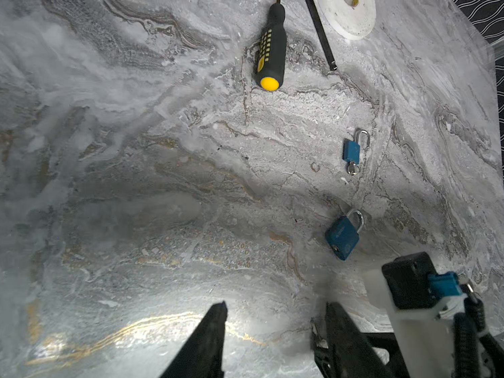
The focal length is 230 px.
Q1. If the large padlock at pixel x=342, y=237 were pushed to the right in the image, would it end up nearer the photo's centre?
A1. no

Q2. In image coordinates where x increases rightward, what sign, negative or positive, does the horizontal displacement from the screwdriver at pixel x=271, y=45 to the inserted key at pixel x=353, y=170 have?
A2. positive

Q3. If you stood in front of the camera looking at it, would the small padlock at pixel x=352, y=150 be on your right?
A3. no

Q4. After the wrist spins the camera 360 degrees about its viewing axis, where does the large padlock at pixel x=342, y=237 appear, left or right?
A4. right

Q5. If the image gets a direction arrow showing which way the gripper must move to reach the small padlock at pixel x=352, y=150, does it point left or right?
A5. right

